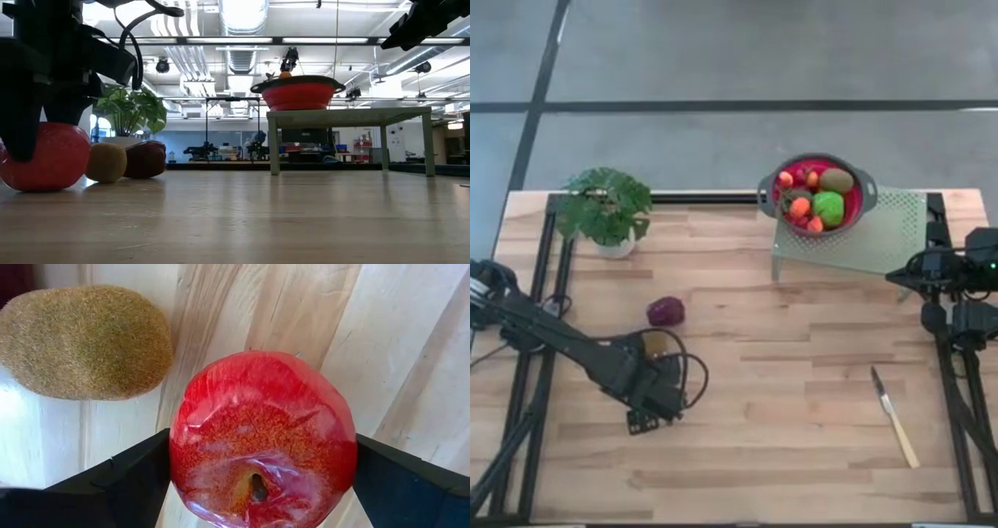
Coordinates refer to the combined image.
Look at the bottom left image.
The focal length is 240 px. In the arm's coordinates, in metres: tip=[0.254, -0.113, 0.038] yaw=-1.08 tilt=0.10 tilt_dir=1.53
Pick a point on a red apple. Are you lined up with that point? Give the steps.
Red apple: at (261, 432)
Where the gripper would land: (259, 439)
Error right in the picture ≈ 0.000 m
Error up in the picture ≈ 0.016 m
Picture right, in the arm's axes = (cos(yaw), sin(yaw)) = (cos(-1.08), sin(-1.08)) = (0.471, -0.882)
Picture up, in the arm's axes = (-sin(yaw), cos(yaw)) = (0.882, 0.471)
Move = error right × picture right + error up × picture up = 0.000 × (0.471, -0.882) + 0.016 × (0.882, 0.471) = (0.014, 0.008) m
Goal = tip + move = (0.254, -0.113) + (0.014, 0.008) = (0.268, -0.105) m
Length of the move = √(0.014² + 0.008²) = 0.016 m
Lined up (within 0.02 m)? 0.016 < 0.02, so yes
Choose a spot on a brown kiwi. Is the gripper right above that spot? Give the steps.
Brown kiwi: at (84, 340)
Where the gripper would land: (259, 439)
Error right in the picture ≈ -0.069 m
Error up in the picture ≈ 0.045 m
Picture right, in the arm's axes = (cos(yaw), sin(yaw)) = (cos(-1.08), sin(-1.08)) = (0.471, -0.882)
Picture up, in the arm's axes = (-sin(yaw), cos(yaw)) = (0.882, 0.471)
Move = error right × picture right + error up × picture up = -0.069 × (0.471, -0.882) + 0.045 × (0.882, 0.471) = (0.007, 0.082) m
Goal = tip + move = (0.254, -0.113) + (0.007, 0.082) = (0.261, -0.031) m
Length of the move = √(0.007² + 0.082²) = 0.082 m
Lined up (within 0.02 m)? 0.082 ≥ 0.02, so no
